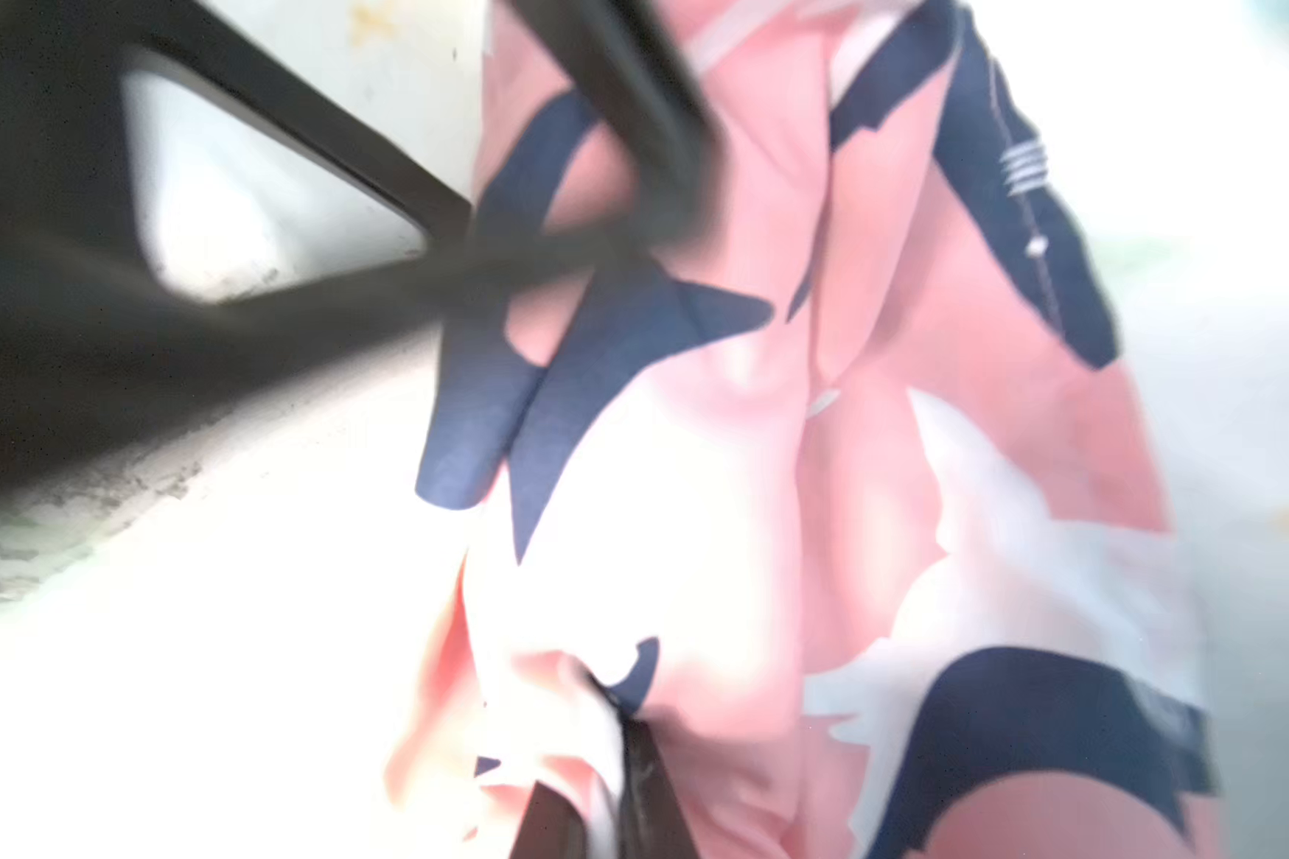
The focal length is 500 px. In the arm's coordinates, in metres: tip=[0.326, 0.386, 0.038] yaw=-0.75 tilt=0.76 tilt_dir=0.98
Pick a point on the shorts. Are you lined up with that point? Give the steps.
Shorts: at (869, 475)
Going straight down, the gripper lands at: (600, 710)
Gap right in the image ~ 0.060 m
Gap up in the image ~ 0.047 m
Image right, in the arm's axes = (cos(yaw), sin(yaw)) = (cos(-0.75), sin(-0.75)) = (0.732, -0.682)
Image up, in the arm's axes = (-sin(yaw), cos(yaw)) = (0.682, 0.732)
Move = gap right * image right + gap up * image up = 0.060 * (0.732, -0.682) + 0.047 * (0.682, 0.732) = (0.076, -0.007) m
Goal = tip + move = (0.326, 0.386) + (0.076, -0.007) = (0.402, 0.379) m
Length of the move = sqrt(0.076**2 + (-0.007)**2) = 0.076 m
Lined up (within 0.02 m)? 0.076 >= 0.02, so no
